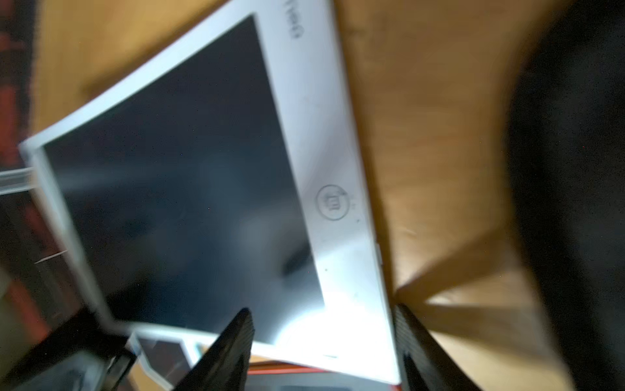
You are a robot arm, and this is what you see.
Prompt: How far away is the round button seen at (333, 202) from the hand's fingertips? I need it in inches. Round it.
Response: 2

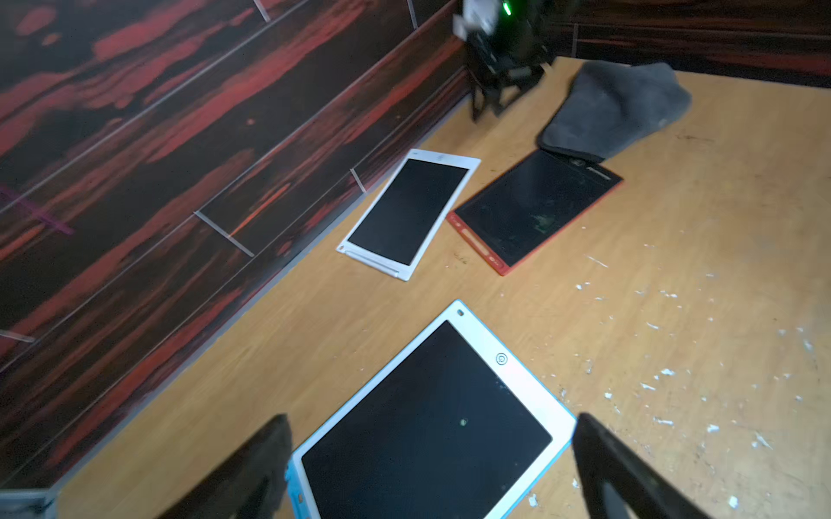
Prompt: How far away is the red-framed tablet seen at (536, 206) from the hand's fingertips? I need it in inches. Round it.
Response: 15

